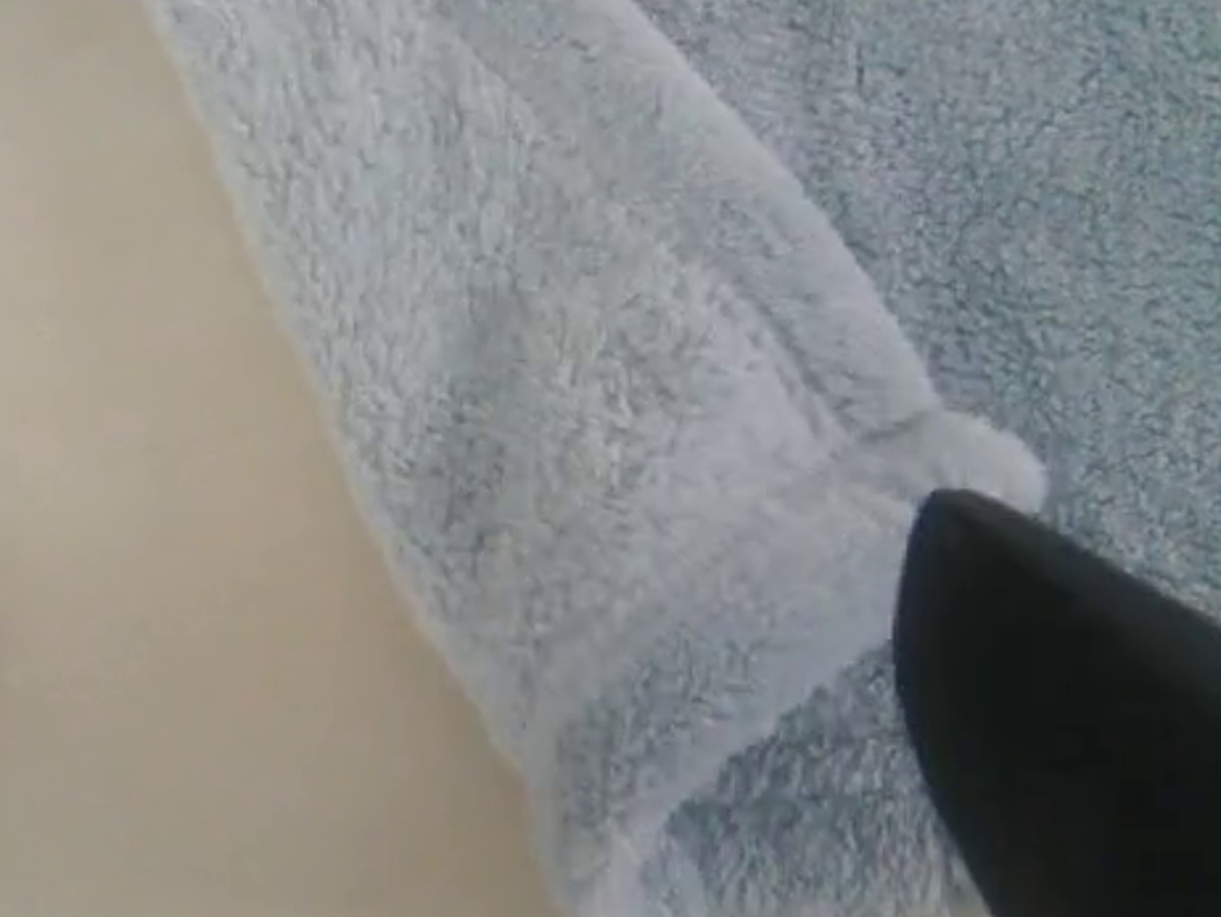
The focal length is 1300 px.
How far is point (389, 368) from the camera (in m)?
0.205
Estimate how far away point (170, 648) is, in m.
0.210
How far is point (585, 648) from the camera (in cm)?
18.7
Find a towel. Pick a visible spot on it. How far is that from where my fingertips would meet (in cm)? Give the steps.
Where the fingertips would meet: pixel (454, 652), depth ≈ 12.0 cm
Towel: pixel (643, 429), depth ≈ 19.1 cm
Forward = object depth − fingertip depth = 19.1 − 12.0 = 7.1 cm
Right of the fingertips ≈ 2.9 cm
Down from the fingertips ≈ -1.4 cm
Total distance = √(forward² + right² + down²) = √(7.1² + 2.9² + (-1.4)²) = 7.8 cm
